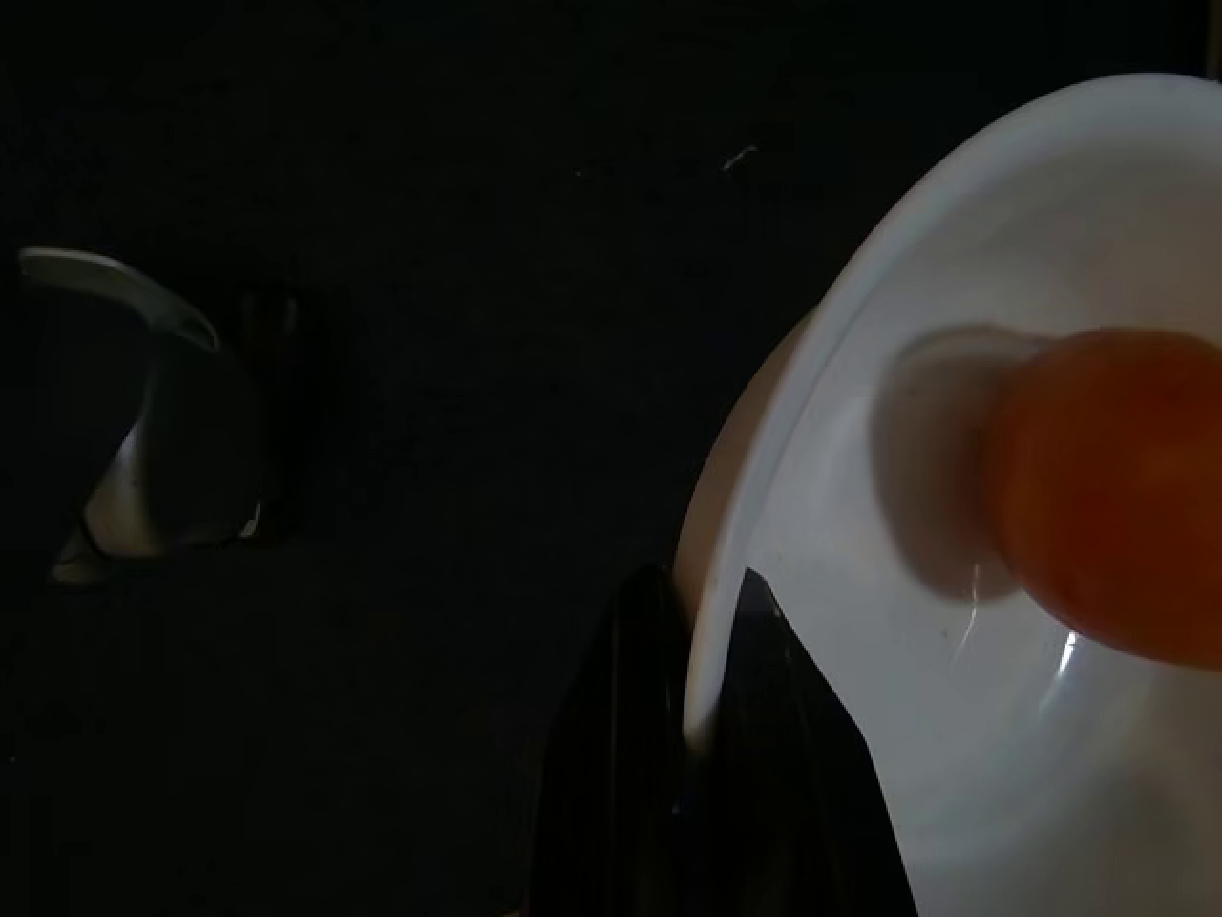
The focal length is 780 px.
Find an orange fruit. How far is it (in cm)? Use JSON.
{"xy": [1100, 472], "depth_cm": 11.7}
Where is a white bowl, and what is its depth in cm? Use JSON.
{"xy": [1051, 763], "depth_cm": 15.4}
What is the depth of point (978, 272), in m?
0.12
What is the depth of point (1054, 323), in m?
0.13
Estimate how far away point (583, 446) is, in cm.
45.2
